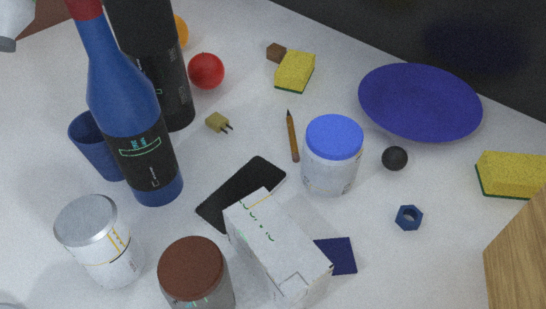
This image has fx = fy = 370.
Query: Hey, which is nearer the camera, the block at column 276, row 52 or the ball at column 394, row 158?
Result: the ball
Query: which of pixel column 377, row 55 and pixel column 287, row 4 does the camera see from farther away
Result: pixel column 287, row 4
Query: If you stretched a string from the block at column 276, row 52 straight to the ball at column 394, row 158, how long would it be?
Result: 13.5 inches
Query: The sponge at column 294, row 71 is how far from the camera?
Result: 27.7 inches
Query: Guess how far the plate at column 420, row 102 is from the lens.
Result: 27.2 inches
